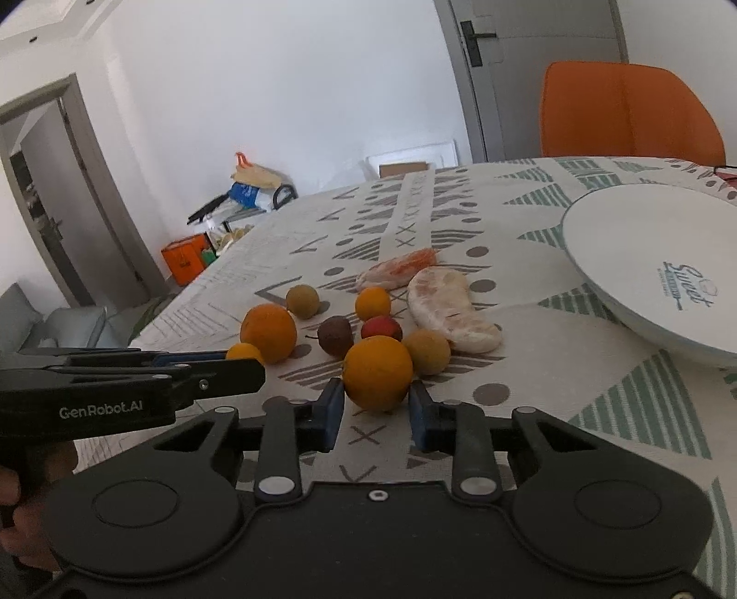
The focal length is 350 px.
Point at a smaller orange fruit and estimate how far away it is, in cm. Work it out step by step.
Pixel: (372, 302)
Edge pixels: (355, 307), (391, 298)
Apparent size = sqrt((391 - 355)^2 + (307 - 298)^2) = 37 px
Actual size: about 2.5 cm
Distance from the camera = focal length * actual size / apparent size = 350 * 2.5 / 37 = 23.6 cm
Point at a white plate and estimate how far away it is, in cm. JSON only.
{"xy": [656, 250], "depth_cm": 19.8}
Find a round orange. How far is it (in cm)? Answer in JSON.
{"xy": [267, 327], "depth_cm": 21.4}
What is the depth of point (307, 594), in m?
0.033
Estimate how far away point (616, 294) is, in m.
0.173
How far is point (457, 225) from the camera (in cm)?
30.4
